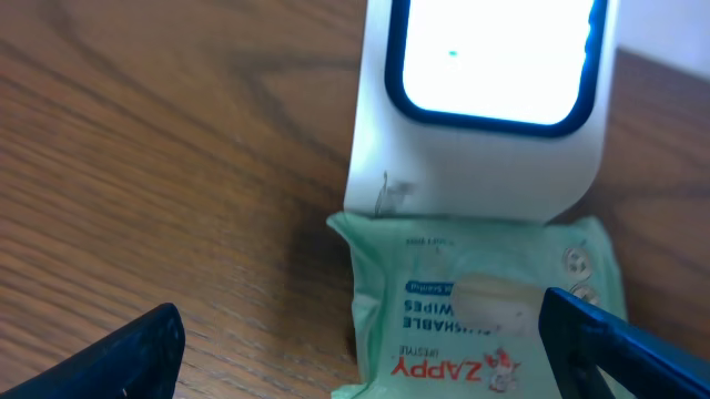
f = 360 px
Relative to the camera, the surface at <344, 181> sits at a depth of 6.9 inches.
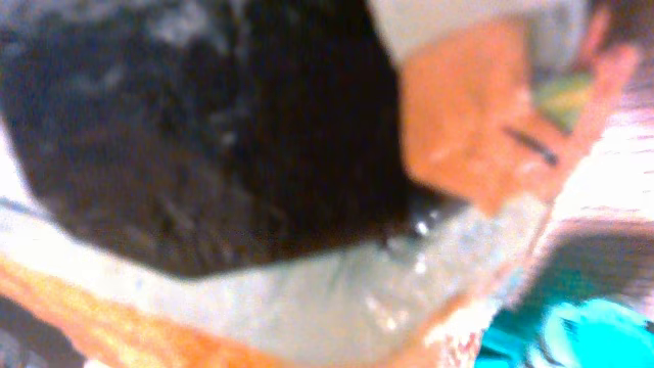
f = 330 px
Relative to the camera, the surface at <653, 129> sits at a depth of 2.6 inches.
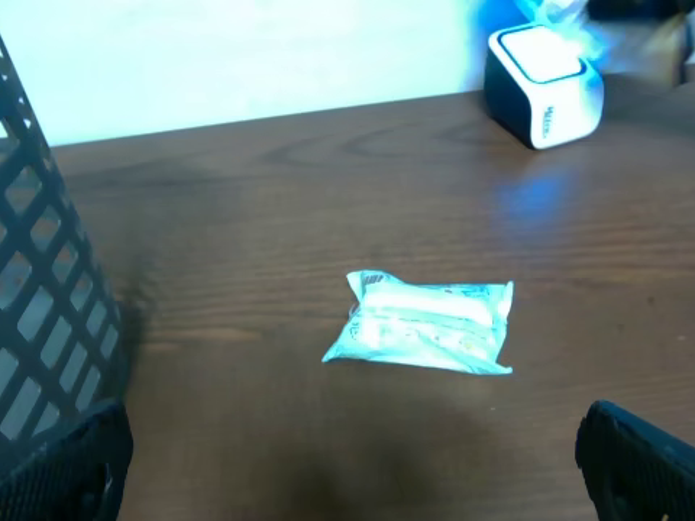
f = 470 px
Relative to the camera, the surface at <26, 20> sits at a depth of 19.4 inches.
